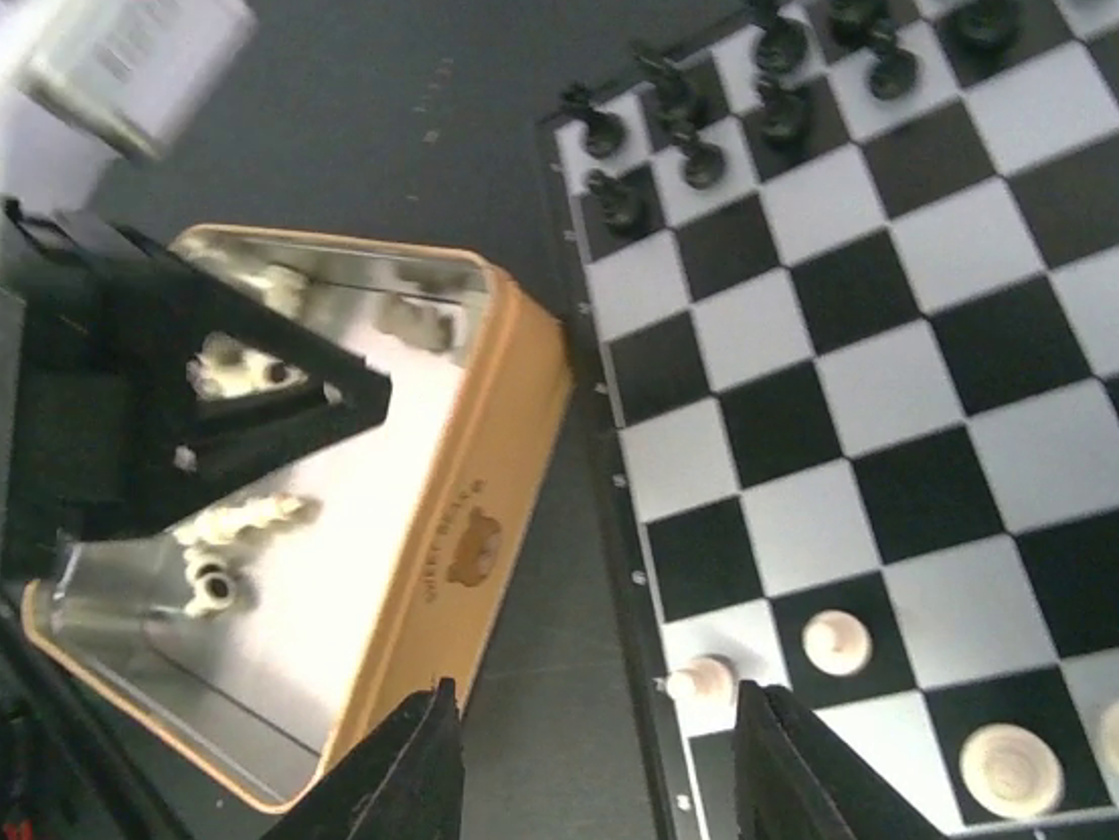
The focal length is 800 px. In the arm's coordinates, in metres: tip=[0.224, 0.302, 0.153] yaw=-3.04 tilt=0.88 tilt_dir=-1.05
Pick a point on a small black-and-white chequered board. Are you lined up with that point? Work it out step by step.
Small black-and-white chequered board: at (909, 365)
Going straight down, the gripper lands at: (816, 729)
Error right in the image: about 0.035 m
Error up in the image: about 0.095 m
Image right, in the arm's axes = (cos(yaw), sin(yaw)) = (cos(-3.04), sin(-3.04)) = (-0.995, -0.101)
Image up, in the arm's axes = (-sin(yaw), cos(yaw)) = (0.101, -0.995)
Move = error right * image right + error up * image up = 0.035 * (-0.995, -0.101) + 0.095 * (0.101, -0.995) = (-0.025, -0.098) m
Goal = tip + move = (0.224, 0.302) + (-0.025, -0.098) = (0.199, 0.204) m
Length of the move = sqrt((-0.025)^2 + (-0.098)^2) = 0.101 m
Lined up (within 0.02 m)? 0.101 >= 0.02, so no
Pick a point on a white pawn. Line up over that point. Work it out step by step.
White pawn: at (707, 683)
Going straight down, the gripper lands at: (816, 729)
Error right in the image: about -0.025 m
Error up in the image: about 0.012 m
Image right, in the arm's axes = (cos(yaw), sin(yaw)) = (cos(-3.04), sin(-3.04)) = (-0.995, -0.101)
Image up, in the arm's axes = (-sin(yaw), cos(yaw)) = (0.101, -0.995)
Move = error right * image right + error up * image up = -0.025 * (-0.995, -0.101) + 0.012 * (0.101, -0.995) = (0.026, -0.009) m
Goal = tip + move = (0.224, 0.302) + (0.026, -0.009) = (0.250, 0.293) m
Length of the move = sqrt(0.026^2 + (-0.009)^2) = 0.028 m
Already lined up (within 0.02 m)? 0.028 >= 0.02, so no
